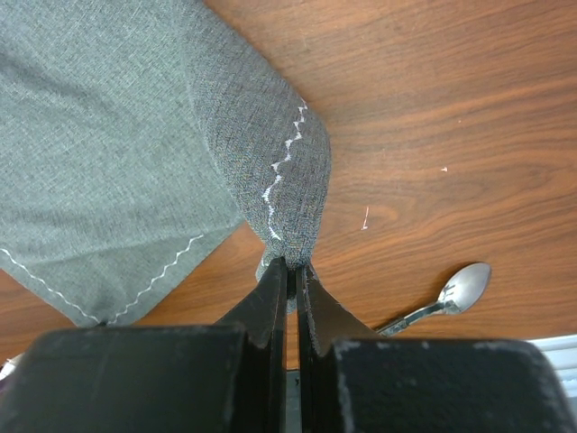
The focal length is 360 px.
Depth-wise, which is further back, the point at <244, 24> or the point at <343, 185>? Answer in JSON. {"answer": "point at <343, 185>"}
Which is the more distant of the point at <67, 238> and the point at <126, 81>? Answer in JSON. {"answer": "point at <67, 238>"}
How far off is the point at <385, 22> from the point at <67, 238>, in inches? Answer in JSON. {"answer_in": 14.3}
distance from camera to the point at <136, 34>, in inches? Answer in JSON. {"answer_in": 11.2}
distance from camera to the point at <385, 22>, in inches? Answer in JSON. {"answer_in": 10.7}
Estimate depth: the point at <553, 87>. (Unit: inches) Answer in JSON. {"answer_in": 11.2}
